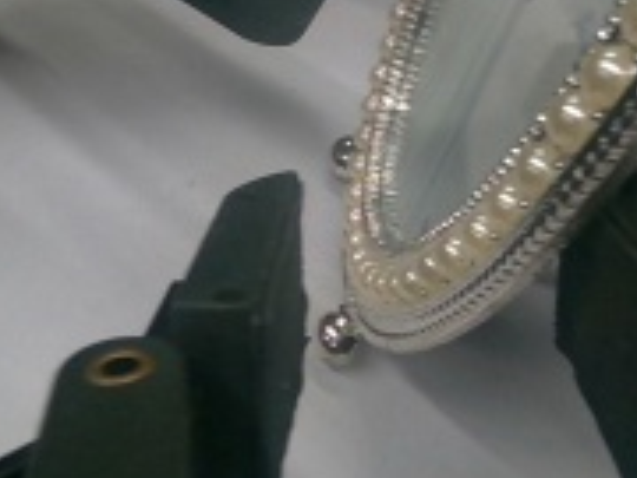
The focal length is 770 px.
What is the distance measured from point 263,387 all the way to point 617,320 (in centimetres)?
3.7

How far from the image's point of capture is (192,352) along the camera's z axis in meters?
0.078

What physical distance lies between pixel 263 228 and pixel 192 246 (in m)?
0.107

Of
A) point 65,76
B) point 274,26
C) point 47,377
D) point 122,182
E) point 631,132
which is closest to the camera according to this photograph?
point 631,132

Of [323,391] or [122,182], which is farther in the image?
[122,182]

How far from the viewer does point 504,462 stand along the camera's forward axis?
0.510 ft

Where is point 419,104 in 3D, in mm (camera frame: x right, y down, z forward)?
(22, -30, 166)

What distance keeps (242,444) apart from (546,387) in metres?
0.104

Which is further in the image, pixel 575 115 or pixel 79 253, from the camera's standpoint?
pixel 79 253

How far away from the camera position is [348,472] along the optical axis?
15.7 centimetres

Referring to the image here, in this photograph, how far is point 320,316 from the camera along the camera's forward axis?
0.589 feet

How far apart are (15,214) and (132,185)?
0.100ft

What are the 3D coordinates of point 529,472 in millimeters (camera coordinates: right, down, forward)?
(42, 46, 154)

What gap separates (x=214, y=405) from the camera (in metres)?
0.078

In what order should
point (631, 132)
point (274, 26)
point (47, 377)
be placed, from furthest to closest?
point (47, 377), point (274, 26), point (631, 132)

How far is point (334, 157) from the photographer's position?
211mm

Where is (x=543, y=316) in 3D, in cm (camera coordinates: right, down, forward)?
(5.2, 1.8, 17.6)

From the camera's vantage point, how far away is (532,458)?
156 mm

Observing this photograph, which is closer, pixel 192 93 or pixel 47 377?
pixel 47 377

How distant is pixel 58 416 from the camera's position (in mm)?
67

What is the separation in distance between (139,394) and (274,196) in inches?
1.50

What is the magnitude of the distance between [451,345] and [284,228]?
0.299 feet

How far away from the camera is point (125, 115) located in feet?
0.750
